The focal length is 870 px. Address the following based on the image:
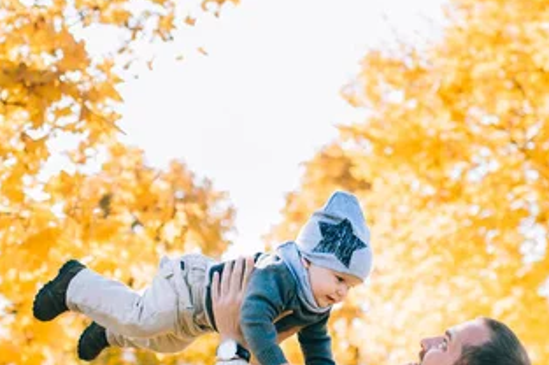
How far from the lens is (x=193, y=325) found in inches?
118

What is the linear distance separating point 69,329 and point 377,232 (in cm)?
456

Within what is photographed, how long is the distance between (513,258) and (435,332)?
1.39 m

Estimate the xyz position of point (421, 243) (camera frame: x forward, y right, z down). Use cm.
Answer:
(970, 165, 68)

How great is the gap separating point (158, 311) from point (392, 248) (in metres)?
7.49

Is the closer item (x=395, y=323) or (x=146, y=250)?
(x=146, y=250)

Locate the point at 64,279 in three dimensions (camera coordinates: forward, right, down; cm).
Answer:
(332, -81, 37)

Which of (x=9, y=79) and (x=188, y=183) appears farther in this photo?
(x=188, y=183)

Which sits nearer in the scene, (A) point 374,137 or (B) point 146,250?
(B) point 146,250

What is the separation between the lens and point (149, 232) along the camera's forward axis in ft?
20.1

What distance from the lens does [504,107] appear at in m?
9.17

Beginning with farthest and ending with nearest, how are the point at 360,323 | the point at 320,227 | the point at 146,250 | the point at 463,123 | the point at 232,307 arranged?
the point at 360,323 → the point at 463,123 → the point at 146,250 → the point at 320,227 → the point at 232,307

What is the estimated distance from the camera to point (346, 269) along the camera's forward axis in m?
2.93

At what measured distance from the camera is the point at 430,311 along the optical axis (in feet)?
32.6

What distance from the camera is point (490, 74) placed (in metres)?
9.20

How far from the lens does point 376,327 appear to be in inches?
449

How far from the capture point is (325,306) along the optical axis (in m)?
3.01

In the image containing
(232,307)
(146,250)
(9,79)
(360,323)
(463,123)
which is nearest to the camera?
(232,307)

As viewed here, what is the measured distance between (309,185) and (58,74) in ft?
81.8

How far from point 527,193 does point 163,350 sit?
251 inches

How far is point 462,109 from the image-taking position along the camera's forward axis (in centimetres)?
919

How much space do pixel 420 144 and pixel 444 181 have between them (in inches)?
19.4

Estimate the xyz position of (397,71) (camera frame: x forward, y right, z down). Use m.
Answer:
(9.74, 1.37, -1.24)
